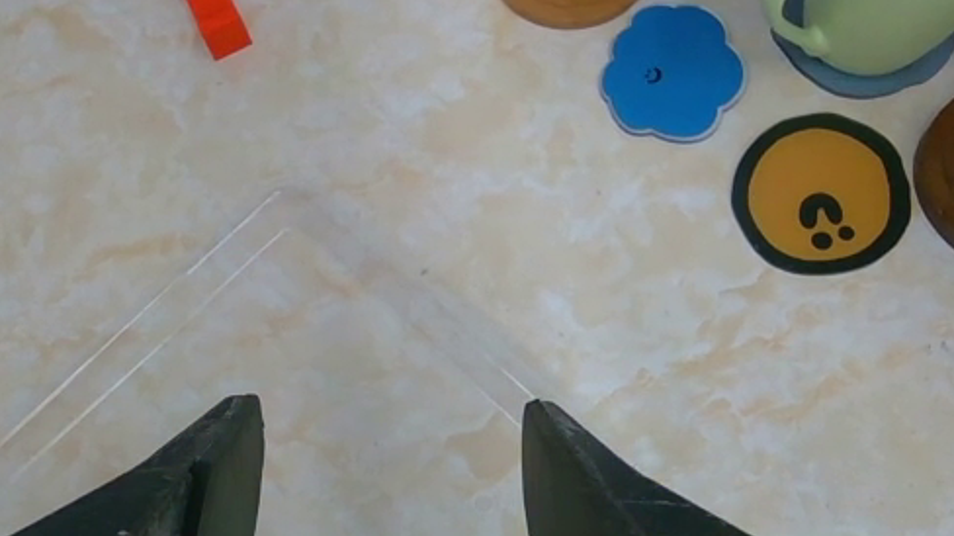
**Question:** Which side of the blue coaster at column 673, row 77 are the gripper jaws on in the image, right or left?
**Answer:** left

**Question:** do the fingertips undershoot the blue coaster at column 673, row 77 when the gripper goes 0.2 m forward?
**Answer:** yes

